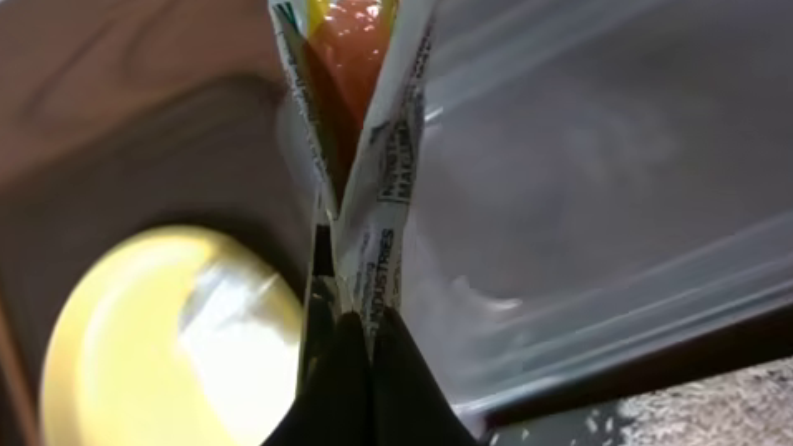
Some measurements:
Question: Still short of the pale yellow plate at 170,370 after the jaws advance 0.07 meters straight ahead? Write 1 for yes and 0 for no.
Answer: 1

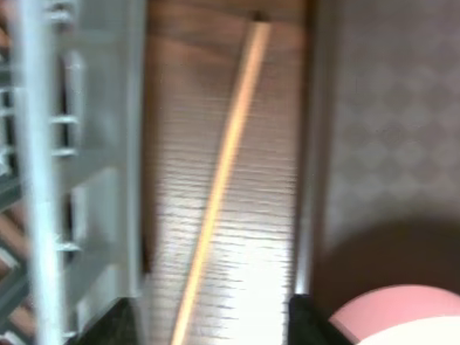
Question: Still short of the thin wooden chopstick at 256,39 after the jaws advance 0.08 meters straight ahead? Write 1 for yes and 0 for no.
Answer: 1

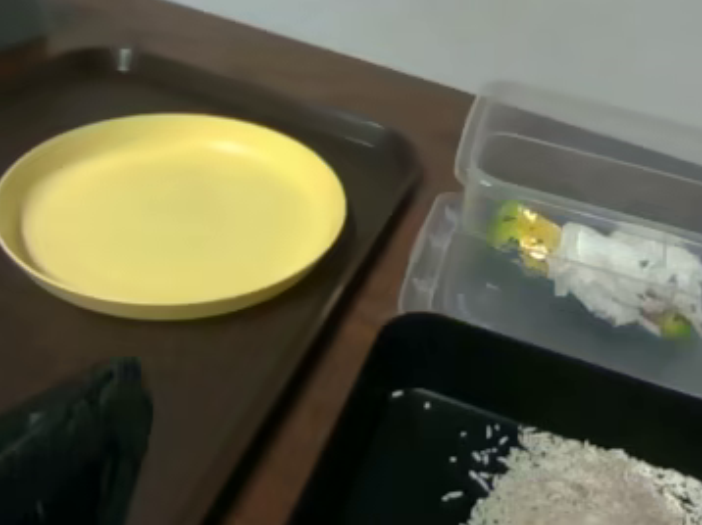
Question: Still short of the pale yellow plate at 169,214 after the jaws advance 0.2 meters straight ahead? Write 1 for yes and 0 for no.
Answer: 1

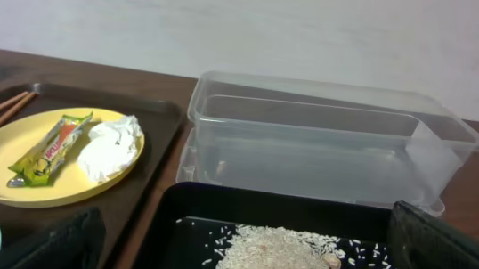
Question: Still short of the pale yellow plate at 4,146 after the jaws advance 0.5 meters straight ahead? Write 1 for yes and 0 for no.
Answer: 0

